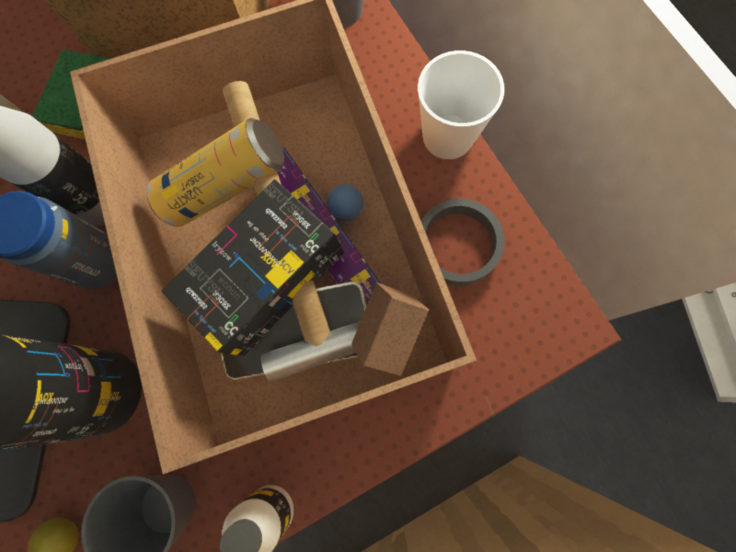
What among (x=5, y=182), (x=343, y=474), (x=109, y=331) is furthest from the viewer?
(x=5, y=182)

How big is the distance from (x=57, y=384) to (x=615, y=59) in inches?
24.41

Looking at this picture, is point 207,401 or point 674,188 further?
point 674,188

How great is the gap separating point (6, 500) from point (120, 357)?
0.563 feet

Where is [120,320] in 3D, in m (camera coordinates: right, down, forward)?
(-0.270, 0.049, 0.515)

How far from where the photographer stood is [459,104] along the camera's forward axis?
0.538 m

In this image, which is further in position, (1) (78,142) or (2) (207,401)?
(1) (78,142)

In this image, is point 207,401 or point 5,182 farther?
point 5,182

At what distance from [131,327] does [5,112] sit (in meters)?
0.205

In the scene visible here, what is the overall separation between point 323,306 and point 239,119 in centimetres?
19.2

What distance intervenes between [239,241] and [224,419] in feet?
0.645

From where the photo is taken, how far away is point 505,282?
0.512 metres

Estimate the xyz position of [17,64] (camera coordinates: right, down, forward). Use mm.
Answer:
(-443, -267, 595)

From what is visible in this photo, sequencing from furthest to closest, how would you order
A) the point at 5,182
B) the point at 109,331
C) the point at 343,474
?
the point at 5,182 > the point at 109,331 > the point at 343,474

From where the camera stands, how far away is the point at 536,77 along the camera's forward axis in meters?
0.651

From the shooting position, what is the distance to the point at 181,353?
1.527 feet

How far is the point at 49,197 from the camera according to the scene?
1.504ft

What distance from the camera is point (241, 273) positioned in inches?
15.76

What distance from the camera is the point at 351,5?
0.557 meters

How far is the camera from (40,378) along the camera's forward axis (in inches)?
13.85

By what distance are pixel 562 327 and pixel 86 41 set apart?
62.6 centimetres

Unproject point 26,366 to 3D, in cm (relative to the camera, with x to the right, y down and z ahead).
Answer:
(-24.8, 6.6, 34.1)

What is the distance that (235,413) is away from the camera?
1.594ft
